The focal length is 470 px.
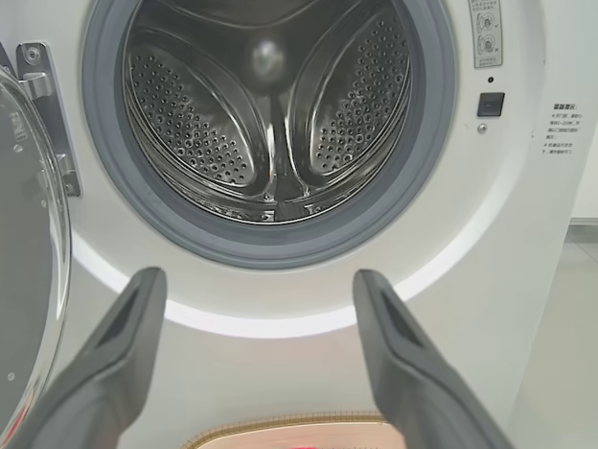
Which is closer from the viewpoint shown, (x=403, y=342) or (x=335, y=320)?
(x=403, y=342)

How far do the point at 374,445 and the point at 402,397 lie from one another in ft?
1.568

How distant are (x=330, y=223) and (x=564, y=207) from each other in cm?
21.6

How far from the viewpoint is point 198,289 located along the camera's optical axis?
49.0 cm

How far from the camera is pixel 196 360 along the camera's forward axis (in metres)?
0.510

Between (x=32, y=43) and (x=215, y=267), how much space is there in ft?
0.859

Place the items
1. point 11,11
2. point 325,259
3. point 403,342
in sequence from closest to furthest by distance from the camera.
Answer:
point 403,342 → point 11,11 → point 325,259

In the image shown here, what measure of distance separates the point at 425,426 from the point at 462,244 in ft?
1.371

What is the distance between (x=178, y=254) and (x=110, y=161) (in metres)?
0.114

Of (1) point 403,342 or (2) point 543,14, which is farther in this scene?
(2) point 543,14

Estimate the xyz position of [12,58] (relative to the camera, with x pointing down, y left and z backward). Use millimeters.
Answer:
(-138, 237, -368)

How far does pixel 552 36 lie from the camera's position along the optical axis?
0.376 metres

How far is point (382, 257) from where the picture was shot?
48.5 cm

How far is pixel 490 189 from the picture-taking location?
1.480 ft

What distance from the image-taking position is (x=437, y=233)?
47.2cm

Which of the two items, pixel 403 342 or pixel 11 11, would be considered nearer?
pixel 403 342

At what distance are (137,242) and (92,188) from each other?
0.225ft

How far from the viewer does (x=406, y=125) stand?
43.9 centimetres

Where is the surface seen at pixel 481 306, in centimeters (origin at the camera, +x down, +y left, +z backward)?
(8.4, -18.5, -49.7)

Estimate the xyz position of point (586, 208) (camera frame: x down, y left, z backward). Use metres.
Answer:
(-0.035, -0.648, -1.098)

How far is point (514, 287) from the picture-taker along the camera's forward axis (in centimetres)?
48.9

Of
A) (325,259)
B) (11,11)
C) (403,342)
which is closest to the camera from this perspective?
(403,342)

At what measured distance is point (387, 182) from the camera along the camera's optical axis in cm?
45.0
